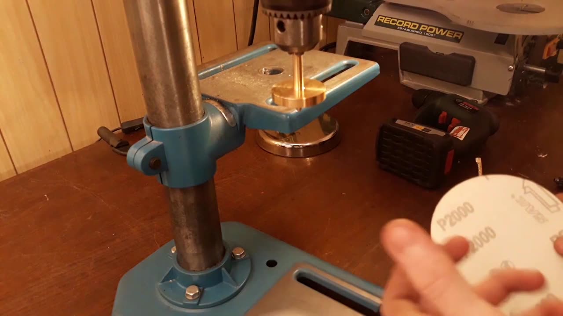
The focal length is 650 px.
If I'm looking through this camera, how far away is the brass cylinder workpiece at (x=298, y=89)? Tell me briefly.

435 millimetres from the camera.

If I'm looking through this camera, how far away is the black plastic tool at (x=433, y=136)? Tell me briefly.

636 millimetres from the camera.

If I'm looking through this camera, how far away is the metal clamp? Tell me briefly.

464 millimetres from the camera.

